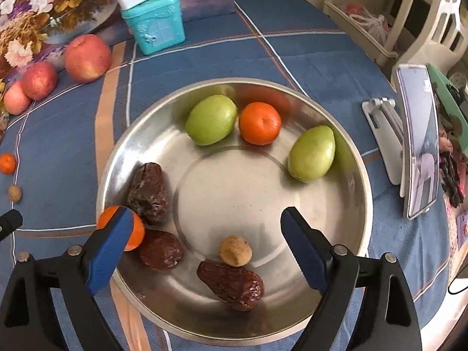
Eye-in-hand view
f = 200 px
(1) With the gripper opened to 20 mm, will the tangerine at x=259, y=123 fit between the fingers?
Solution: no
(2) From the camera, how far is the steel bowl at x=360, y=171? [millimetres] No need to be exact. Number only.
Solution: 132
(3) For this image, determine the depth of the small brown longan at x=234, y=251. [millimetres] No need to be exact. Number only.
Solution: 133
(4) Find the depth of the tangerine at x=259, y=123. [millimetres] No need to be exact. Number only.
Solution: 165
